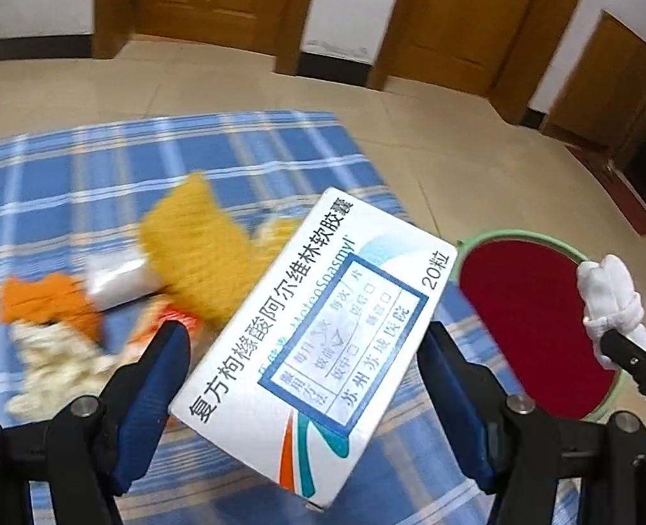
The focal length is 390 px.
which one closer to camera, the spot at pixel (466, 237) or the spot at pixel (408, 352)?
the spot at pixel (408, 352)

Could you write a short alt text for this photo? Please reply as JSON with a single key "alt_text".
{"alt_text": "A robotic gripper reaches over a cloth-covered table, with a white box printed with Chinese text between its dark fingers and colourful soft items behind it."}

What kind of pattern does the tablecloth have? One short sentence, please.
The tablecloth has a blue plaid pattern with white and tan stripes.

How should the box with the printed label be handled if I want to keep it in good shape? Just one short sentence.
Grip it gently by its sides so the cardboard doesn't get crushed.

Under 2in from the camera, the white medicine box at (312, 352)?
no

